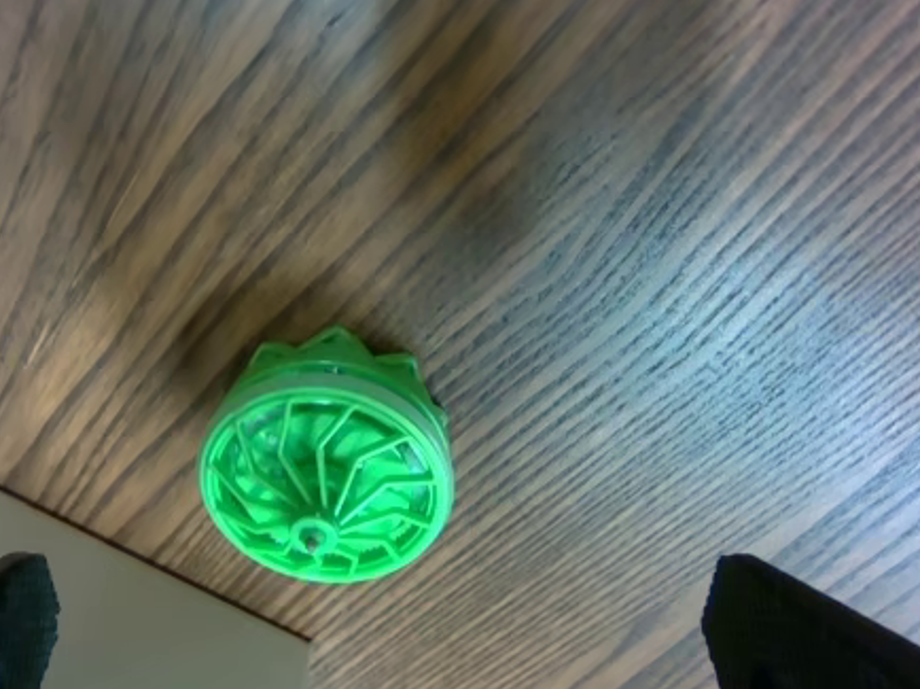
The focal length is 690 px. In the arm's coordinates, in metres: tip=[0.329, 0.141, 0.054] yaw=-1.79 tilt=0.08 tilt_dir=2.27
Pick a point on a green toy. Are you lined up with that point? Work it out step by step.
Green toy: pixel (325, 452)
Spot straight below the gripper: (379, 431)
Offset right in the picture ≈ -0.011 m
Offset up in the picture ≈ -0.007 m
Picture right, in the arm's axes = (cos(yaw), sin(yaw)) = (cos(-1.79), sin(-1.79)) = (-0.217, -0.976)
Picture up, in the arm's axes = (-sin(yaw), cos(yaw)) = (0.976, -0.217)
Move = offset right · picture right + offset up · picture up = -0.011 · (-0.217, -0.976) + (-0.007) · (0.976, -0.217) = (-0.004, 0.012) m
Target = tip + move = (0.329, 0.141) + (-0.004, 0.012) = (0.325, 0.153) m
Distance to move = √((-0.004)² + 0.012²) = 0.013 m
Lined up (within 0.02 m)? 0.013 < 0.02, so yes
